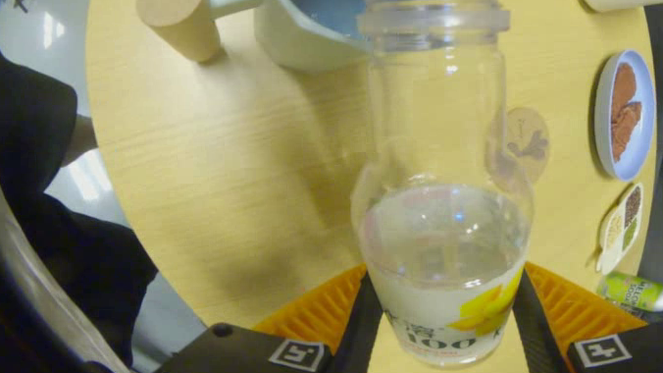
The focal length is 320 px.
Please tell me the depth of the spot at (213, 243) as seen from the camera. 211 millimeters.
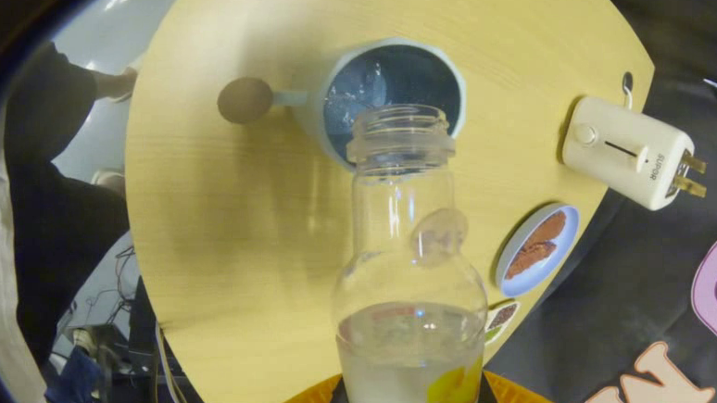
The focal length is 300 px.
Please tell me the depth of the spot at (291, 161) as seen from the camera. 247 millimeters.
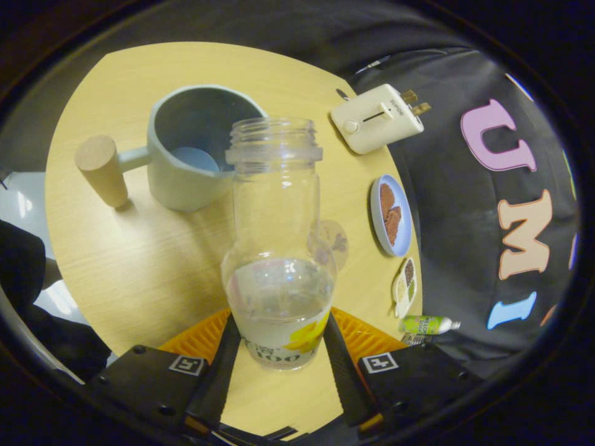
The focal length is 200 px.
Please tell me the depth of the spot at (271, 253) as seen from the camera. 89 millimeters.
